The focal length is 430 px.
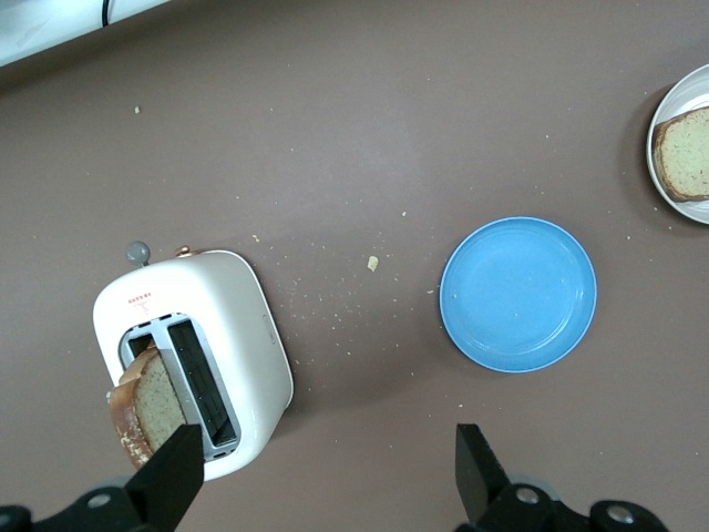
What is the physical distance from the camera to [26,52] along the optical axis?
0.544 metres

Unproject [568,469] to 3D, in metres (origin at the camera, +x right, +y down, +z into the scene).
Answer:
(0.288, 0.271, 0.582)

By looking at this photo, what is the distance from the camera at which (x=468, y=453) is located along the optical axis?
0.430ft

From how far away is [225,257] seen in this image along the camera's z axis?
51.3 cm

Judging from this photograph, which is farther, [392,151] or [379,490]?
[379,490]

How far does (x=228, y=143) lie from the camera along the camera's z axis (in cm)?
54.9

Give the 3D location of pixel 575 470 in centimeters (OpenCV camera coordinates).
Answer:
(29.7, 27.3, 58.2)

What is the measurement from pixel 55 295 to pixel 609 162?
74.8 centimetres

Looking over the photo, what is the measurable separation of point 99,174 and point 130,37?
0.178m

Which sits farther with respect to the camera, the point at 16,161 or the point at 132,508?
the point at 16,161

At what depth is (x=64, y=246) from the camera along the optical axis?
1.854ft

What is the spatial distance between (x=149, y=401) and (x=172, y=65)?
41.5cm

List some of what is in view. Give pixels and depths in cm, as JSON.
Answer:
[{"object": "toaster", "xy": [194, 334], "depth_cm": 42.6}]

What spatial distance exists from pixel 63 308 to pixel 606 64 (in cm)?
77.4

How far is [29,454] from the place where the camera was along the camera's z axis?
0.594 meters

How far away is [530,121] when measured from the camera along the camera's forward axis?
0.541m

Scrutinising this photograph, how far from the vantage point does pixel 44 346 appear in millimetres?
579
